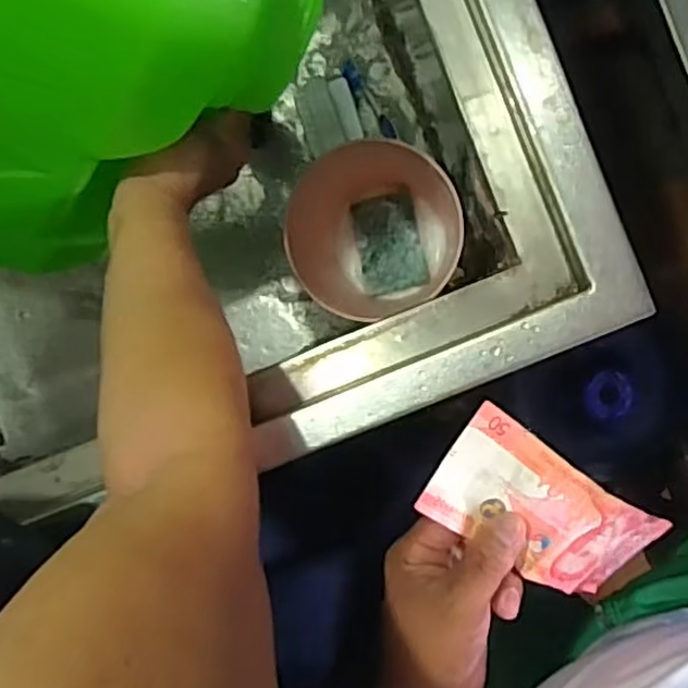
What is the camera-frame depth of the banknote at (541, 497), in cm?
39.0
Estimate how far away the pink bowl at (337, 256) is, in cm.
70.0
